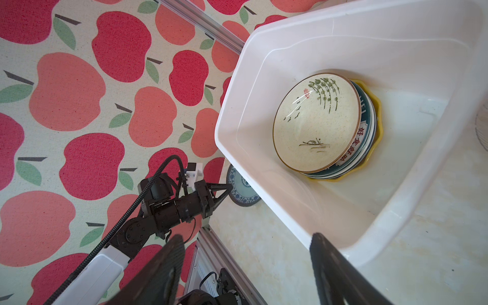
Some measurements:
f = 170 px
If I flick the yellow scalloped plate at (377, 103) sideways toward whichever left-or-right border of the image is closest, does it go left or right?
right

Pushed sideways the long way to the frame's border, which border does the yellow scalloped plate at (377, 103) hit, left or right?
left

